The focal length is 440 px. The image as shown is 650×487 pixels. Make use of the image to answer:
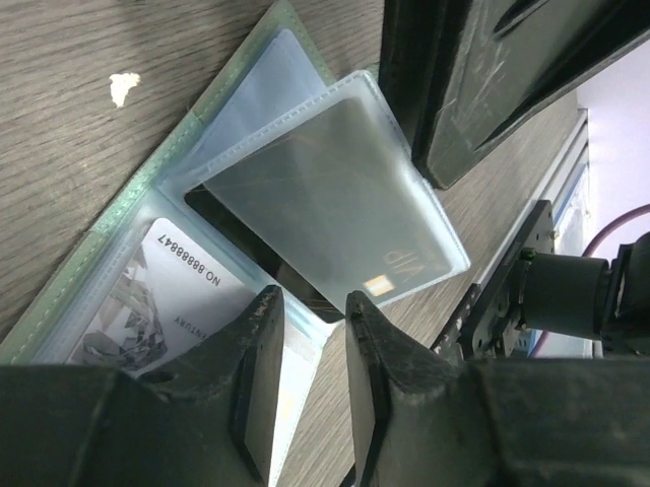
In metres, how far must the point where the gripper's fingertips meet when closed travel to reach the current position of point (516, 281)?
0.243

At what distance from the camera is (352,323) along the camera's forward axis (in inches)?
4.37

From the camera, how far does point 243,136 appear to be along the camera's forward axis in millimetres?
133

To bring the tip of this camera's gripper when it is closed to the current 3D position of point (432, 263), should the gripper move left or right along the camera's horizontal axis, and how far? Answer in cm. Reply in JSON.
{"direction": "right", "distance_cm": 3.8}

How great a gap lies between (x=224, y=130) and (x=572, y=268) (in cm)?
29.5

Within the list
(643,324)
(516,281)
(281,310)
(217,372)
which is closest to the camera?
(217,372)

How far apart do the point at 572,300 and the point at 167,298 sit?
299 millimetres

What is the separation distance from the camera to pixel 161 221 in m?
0.117

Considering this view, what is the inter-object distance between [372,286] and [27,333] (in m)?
0.098

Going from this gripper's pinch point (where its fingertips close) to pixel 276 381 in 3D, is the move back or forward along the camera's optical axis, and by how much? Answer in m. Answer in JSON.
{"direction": "back", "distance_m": 0.021}

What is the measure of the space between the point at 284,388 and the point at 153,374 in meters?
0.085

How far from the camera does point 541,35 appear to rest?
10.1 cm

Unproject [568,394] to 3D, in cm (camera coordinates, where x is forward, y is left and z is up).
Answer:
(3.3, -1.8, -1.1)

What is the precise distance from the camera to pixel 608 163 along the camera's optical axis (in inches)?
22.38

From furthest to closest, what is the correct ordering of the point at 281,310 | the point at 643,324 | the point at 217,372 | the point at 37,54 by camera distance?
the point at 643,324 → the point at 281,310 → the point at 37,54 → the point at 217,372

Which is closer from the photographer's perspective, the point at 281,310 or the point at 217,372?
the point at 217,372

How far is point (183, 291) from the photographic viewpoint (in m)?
0.122

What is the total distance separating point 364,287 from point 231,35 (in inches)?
3.65

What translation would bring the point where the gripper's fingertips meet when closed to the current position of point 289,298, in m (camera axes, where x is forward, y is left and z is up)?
(0.005, 0.008, -0.001)

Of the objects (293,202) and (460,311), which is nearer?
(293,202)

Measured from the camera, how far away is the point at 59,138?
0.343ft

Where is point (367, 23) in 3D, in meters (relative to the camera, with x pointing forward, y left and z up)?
(0.192, -0.018, 0.096)

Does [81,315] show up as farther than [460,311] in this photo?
No

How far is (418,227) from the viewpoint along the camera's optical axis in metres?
0.130

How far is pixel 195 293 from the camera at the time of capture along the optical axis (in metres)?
0.125

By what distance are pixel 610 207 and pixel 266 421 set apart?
25.24 inches

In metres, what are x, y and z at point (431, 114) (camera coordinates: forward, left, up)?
(0.100, -0.024, 0.029)
